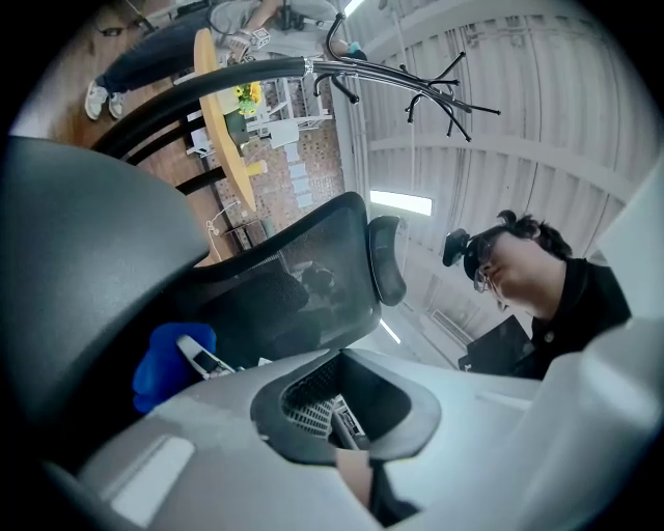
farthest of point [392, 179] and point [378, 339]: Point [378, 339].
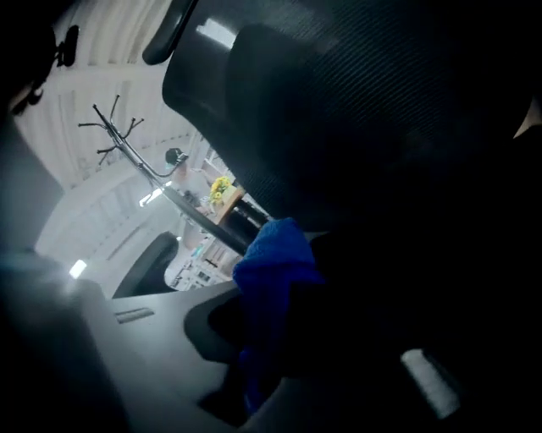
farthest of point [177, 140] and point [253, 108]: Point [177, 140].
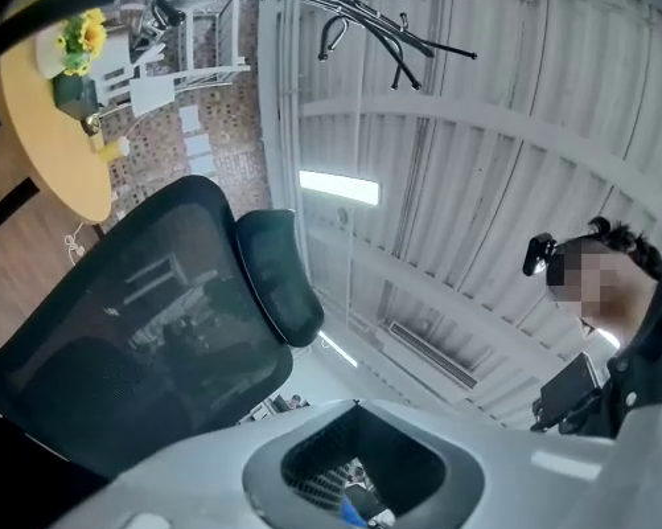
farthest of point [370, 172] and point [383, 318]: Point [383, 318].
